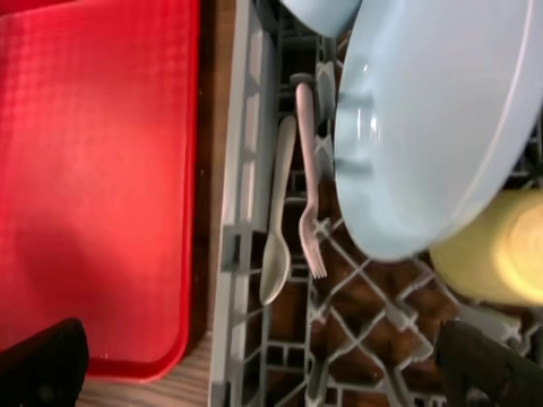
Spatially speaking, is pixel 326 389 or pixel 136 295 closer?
pixel 326 389

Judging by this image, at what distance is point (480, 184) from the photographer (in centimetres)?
13.3

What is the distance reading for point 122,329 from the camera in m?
0.341

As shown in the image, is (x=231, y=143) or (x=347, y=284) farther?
(x=347, y=284)

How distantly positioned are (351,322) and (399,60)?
0.197 metres

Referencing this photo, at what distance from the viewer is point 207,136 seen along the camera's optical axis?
351mm

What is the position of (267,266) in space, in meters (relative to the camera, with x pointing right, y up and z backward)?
(-0.003, -0.049, -0.285)

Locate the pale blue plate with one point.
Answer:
(434, 113)

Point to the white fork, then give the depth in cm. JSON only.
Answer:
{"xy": [310, 167], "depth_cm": 30.6}

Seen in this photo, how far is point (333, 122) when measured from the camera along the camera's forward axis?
1.019 feet

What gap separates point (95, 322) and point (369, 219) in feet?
0.913

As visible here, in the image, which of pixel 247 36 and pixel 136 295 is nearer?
pixel 247 36

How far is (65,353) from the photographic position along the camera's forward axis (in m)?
0.083

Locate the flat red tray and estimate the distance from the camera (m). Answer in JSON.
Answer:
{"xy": [72, 170], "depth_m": 0.377}

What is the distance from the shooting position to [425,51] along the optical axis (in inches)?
8.23

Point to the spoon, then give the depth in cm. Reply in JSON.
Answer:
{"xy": [276, 244], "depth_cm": 28.8}

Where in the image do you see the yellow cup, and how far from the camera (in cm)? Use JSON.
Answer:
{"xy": [531, 249], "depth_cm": 17.8}

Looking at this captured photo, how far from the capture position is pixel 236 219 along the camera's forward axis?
0.239m

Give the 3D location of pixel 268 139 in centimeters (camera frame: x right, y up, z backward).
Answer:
(-0.3, 5.2, -30.2)

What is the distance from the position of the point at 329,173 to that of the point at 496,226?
14.1cm

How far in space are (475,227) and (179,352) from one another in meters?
0.247

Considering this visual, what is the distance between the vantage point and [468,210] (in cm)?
14.0
